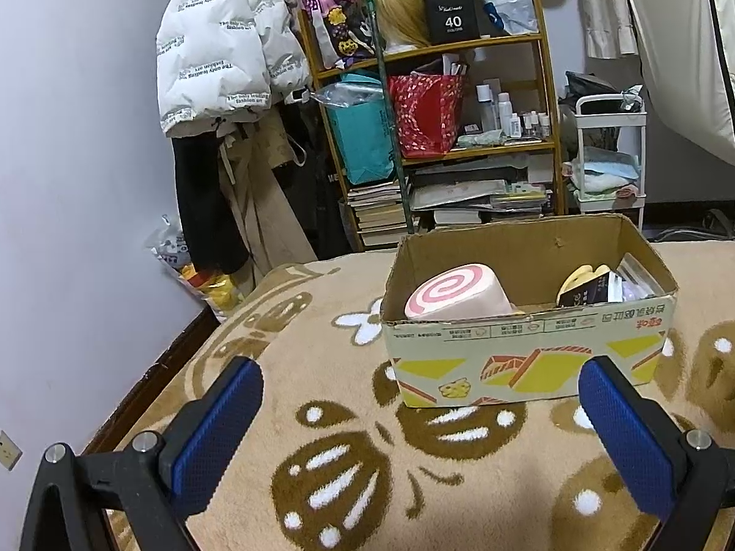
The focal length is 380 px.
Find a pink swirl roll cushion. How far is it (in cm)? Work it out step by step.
Pixel: (457, 289)
Edge pixels: (410, 296), (502, 289)
Apparent size = sqrt((502 - 410)^2 + (296 - 289)^2) = 92 px
Actual size: about 7.7 cm
Depth = focal length * actual size / apparent size = 380 * 7.7 / 92 = 31.8 cm
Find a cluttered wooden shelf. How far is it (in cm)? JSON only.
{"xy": [451, 109], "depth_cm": 104.5}
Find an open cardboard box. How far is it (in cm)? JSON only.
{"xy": [523, 352], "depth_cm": 28.0}
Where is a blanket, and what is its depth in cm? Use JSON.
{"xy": [426, 524], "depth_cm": 23.0}
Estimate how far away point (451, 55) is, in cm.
97.7
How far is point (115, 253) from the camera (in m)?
0.879
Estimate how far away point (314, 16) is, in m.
0.902
